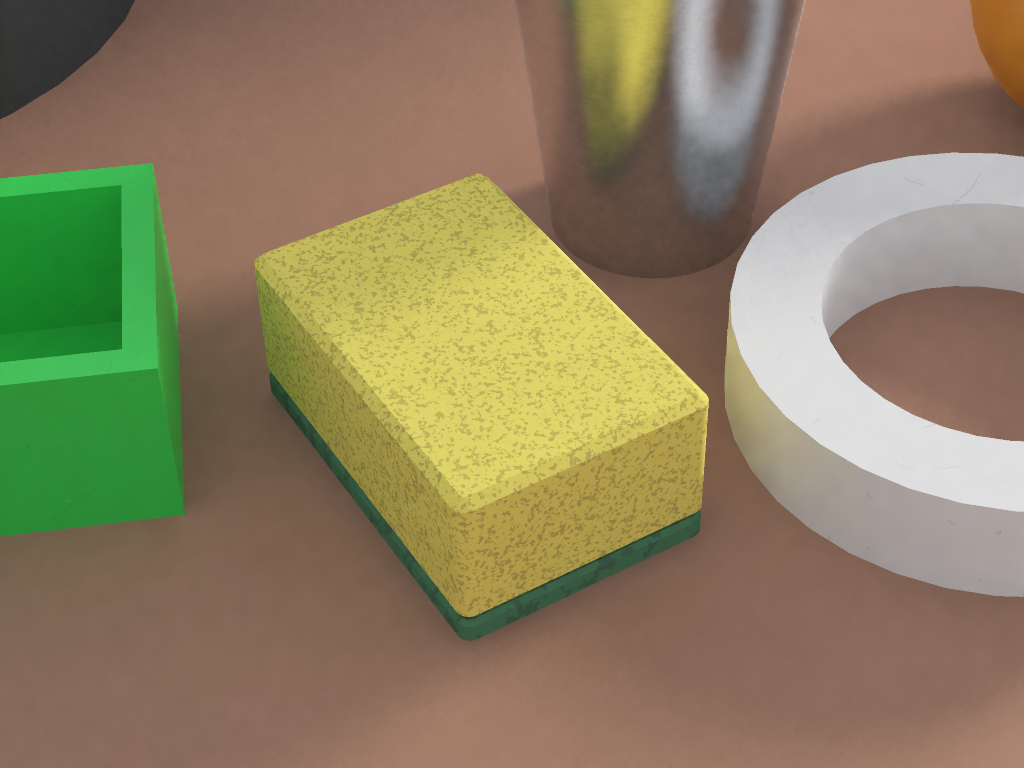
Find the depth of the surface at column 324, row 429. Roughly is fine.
approx. 41 cm
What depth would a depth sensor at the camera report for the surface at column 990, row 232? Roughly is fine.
approx. 45 cm
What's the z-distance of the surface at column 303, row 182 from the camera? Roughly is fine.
approx. 49 cm
